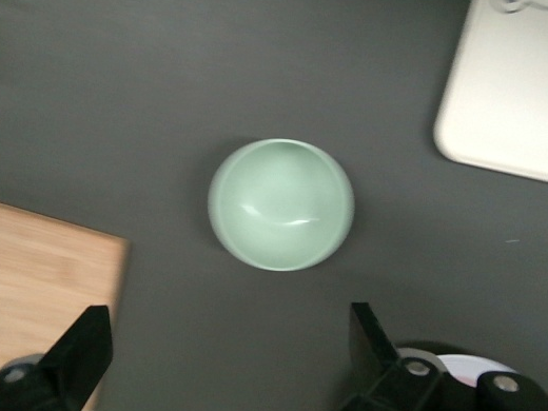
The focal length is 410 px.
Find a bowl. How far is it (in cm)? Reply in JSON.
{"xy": [280, 202], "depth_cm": 45.0}
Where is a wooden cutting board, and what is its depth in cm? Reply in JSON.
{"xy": [6, 274], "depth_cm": 48.0}
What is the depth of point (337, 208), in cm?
41.2
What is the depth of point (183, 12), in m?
0.429
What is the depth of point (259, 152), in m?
0.423
